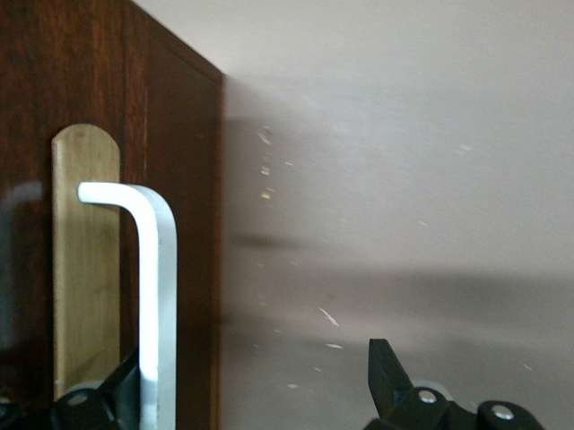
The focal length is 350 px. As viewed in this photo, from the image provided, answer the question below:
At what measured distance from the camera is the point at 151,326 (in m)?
0.124

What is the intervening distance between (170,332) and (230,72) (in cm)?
21.0

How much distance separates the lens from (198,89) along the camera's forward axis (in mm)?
235

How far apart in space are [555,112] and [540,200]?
55 mm

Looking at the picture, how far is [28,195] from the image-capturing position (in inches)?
4.81

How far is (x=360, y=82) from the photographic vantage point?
9.64 inches

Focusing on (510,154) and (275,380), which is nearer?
(510,154)

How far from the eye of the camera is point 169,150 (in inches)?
8.08

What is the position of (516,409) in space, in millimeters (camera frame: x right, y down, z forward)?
(62, 52, 94)

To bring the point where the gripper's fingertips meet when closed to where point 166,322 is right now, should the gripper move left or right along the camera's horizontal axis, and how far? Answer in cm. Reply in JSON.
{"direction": "left", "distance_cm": 3.6}

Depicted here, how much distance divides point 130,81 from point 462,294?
23.7 centimetres

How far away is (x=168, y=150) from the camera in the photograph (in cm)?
20.3

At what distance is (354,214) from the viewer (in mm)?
250

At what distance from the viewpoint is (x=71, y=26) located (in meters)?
0.137

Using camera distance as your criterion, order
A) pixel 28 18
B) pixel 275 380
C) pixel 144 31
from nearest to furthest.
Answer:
pixel 28 18 → pixel 144 31 → pixel 275 380

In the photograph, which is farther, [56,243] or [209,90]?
[209,90]

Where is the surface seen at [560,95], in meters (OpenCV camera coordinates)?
(0.168, -0.077, 0.214)

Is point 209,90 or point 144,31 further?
point 209,90

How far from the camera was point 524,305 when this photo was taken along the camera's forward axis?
0.225 metres

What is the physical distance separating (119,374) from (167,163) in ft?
0.398

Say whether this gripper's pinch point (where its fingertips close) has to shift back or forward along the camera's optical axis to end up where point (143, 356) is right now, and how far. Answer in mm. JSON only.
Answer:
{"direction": "back", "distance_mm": 40}

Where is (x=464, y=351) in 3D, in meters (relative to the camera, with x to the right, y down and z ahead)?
(0.119, 0.091, 0.236)

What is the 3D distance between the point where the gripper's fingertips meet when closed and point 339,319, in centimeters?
10.4

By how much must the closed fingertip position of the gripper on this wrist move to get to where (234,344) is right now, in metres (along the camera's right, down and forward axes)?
(-0.034, 0.039, 0.115)

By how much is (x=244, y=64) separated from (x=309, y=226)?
13.4 centimetres

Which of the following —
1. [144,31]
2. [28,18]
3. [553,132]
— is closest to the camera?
[28,18]

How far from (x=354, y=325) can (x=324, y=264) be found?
0.163ft
